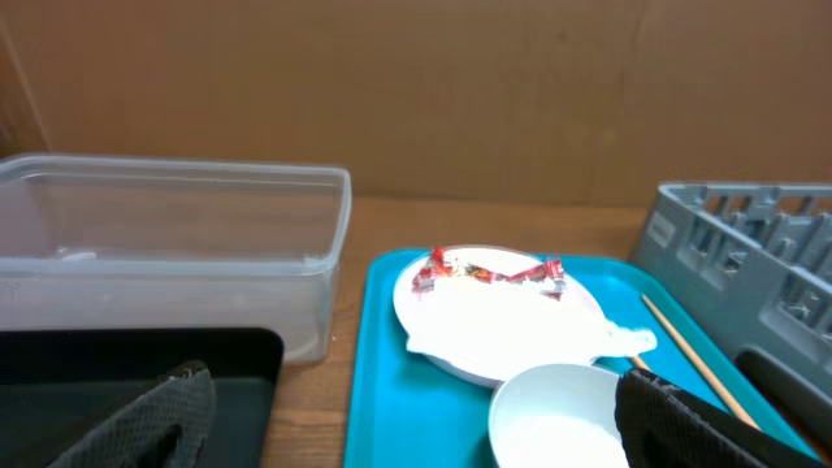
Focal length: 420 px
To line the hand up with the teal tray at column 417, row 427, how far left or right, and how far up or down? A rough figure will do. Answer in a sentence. The horizontal and vertical correction to target the teal tray at column 417, row 427 is 1 millimetre to the right and 171 millimetres down.
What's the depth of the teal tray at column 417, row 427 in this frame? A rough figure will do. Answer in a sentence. The teal tray at column 417, row 427 sits 286 millimetres from the camera.
